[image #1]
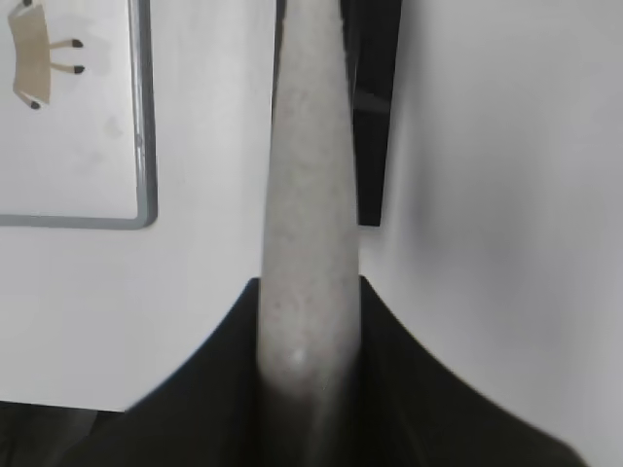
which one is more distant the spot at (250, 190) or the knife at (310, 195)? Of the spot at (250, 190) and the knife at (310, 195), the more remote from the camera is the spot at (250, 190).
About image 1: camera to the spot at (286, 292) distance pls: Seen from the camera, the spot at (286, 292) lies at a depth of 88 millimeters.
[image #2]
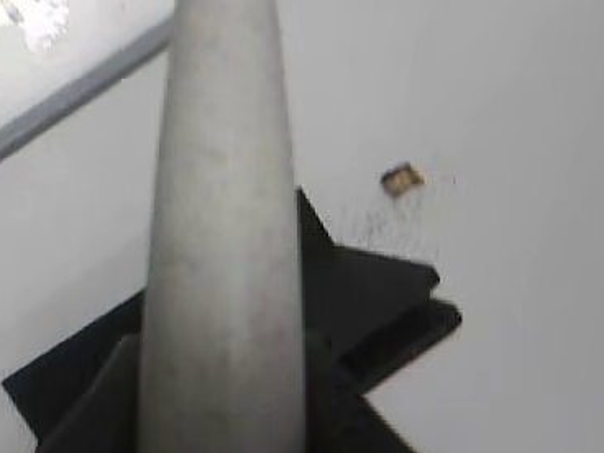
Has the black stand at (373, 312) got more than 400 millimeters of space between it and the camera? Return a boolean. false
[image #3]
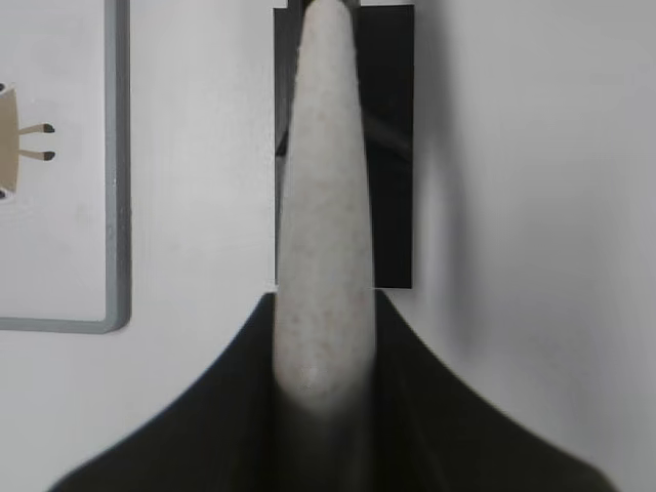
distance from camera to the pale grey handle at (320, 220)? The distance from the camera to the pale grey handle at (320, 220) is 91 millimeters.
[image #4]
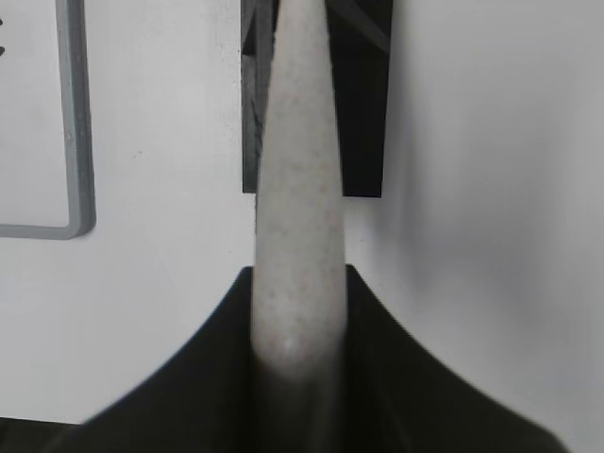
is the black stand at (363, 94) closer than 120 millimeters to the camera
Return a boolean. false
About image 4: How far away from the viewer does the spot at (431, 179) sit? The spot at (431, 179) has a depth from the camera of 250 millimeters.
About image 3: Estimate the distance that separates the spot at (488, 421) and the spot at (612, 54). The straight-line distance between the spot at (488, 421) and the spot at (612, 54) is 259 millimeters.
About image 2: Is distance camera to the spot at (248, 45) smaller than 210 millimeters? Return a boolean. true
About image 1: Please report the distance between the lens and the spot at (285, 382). The spot at (285, 382) is at a depth of 84 millimeters.
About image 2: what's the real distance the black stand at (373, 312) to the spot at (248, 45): The actual distance between the black stand at (373, 312) and the spot at (248, 45) is close to 173 millimeters.
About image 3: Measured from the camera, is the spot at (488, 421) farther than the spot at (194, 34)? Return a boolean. false
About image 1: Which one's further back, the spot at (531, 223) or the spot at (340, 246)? Depth comparison of the spot at (531, 223) and the spot at (340, 246): the farther is the spot at (531, 223).
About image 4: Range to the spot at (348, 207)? The camera's distance to the spot at (348, 207) comes out to 257 millimeters.
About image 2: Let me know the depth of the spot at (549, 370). Looking through the camera, the spot at (549, 370) is about 399 millimeters away.
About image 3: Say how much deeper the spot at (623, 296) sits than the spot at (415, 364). Along the viewing axis, the spot at (623, 296) lies beyond the spot at (415, 364) by 189 millimeters.
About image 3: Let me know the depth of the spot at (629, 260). Seen from the camera, the spot at (629, 260) lies at a depth of 272 millimeters.
